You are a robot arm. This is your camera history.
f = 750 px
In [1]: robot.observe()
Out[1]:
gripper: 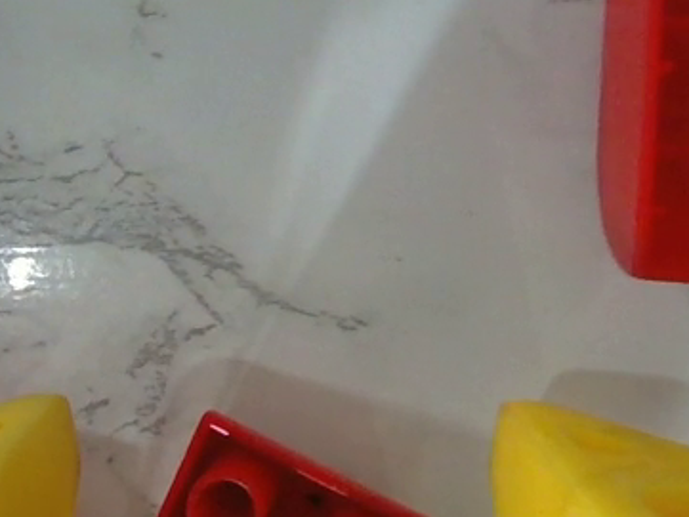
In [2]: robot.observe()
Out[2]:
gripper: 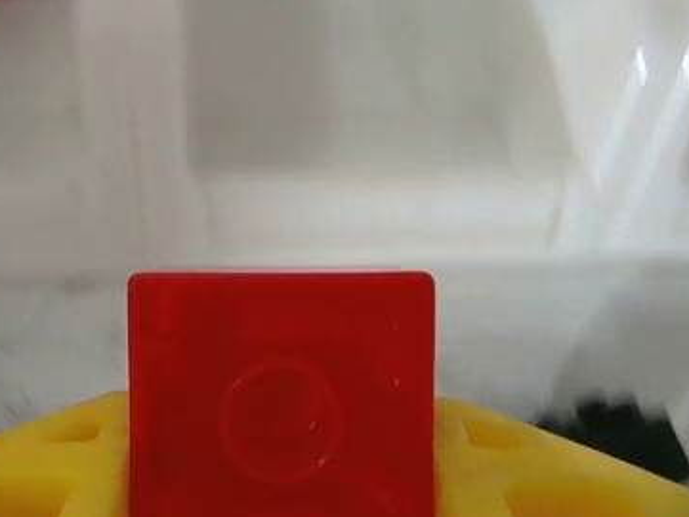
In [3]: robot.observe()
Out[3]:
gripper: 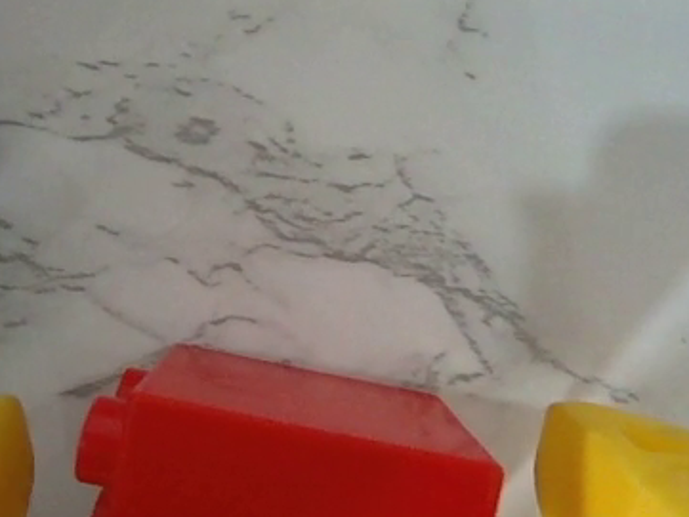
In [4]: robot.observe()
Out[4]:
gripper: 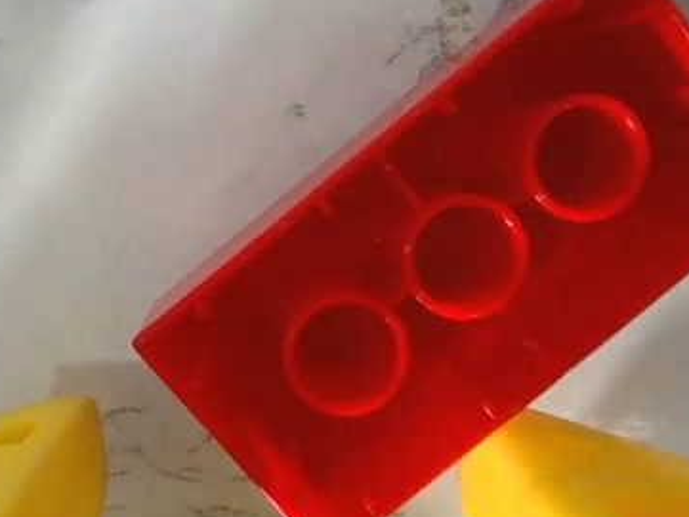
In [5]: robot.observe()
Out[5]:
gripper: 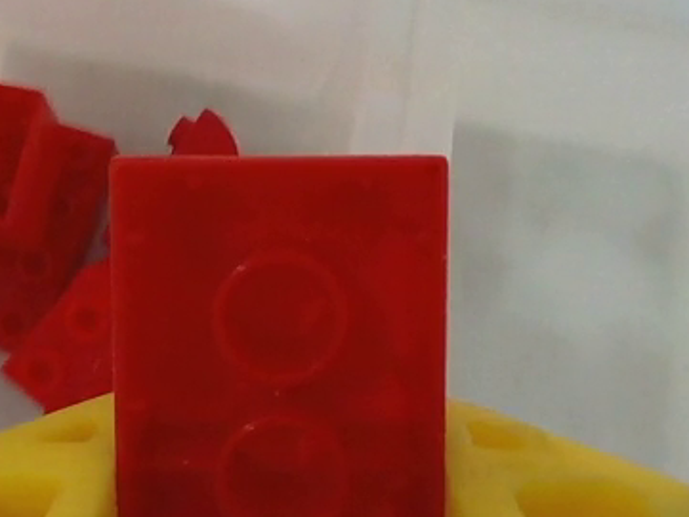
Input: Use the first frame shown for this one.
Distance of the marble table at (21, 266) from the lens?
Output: 11.3 cm
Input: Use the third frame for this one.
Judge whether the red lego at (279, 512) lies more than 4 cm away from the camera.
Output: yes
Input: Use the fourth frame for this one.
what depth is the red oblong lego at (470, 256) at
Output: 7.8 cm
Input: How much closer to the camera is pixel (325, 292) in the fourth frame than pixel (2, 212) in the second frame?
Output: 9.3 cm
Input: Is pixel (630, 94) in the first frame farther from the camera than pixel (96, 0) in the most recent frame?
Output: no
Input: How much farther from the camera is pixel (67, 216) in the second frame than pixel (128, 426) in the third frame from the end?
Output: 9.5 cm
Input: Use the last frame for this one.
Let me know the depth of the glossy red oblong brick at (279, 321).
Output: 7.4 cm
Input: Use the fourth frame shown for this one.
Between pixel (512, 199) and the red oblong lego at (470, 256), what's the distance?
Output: 0.7 cm
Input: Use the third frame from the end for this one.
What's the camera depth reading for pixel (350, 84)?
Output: 10.5 cm
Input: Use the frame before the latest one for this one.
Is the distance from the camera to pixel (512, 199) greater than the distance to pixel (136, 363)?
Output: no
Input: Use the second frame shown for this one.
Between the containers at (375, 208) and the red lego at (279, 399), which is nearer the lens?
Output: the red lego
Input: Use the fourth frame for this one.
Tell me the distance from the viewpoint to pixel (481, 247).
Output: 7.8 cm
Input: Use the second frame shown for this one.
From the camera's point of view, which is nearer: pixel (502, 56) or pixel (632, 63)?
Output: pixel (632, 63)
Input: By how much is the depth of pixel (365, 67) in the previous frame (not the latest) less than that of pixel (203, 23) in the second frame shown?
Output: 13.3 cm
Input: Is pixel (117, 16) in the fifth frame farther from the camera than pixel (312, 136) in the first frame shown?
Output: yes
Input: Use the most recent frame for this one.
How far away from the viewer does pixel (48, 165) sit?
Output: 17.3 cm
